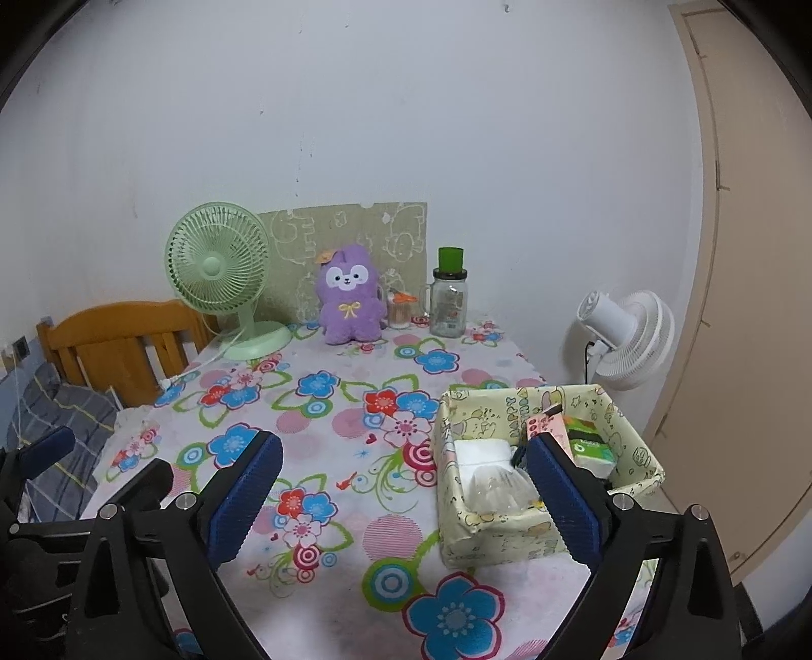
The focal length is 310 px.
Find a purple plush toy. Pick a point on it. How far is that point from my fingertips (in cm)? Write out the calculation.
Where the fingertips would meet: pixel (406, 434), depth: about 12.9 cm
Purple plush toy: pixel (353, 312), depth: about 62.7 cm
Forward = object depth - fingertip depth = 62.7 - 12.9 = 49.8 cm
Right of the fingertips: about -10.2 cm
Down from the fingertips: about -10.8 cm
Distance = sqrt(forward^2 + right^2 + down^2) = sqrt(49.8^2 + (-10.2)^2 + (-10.8)^2) = 52.0 cm
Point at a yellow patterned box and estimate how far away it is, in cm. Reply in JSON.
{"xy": [472, 539], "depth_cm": 18.7}
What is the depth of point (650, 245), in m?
0.748
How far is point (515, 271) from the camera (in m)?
0.763
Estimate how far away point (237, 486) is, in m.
0.076
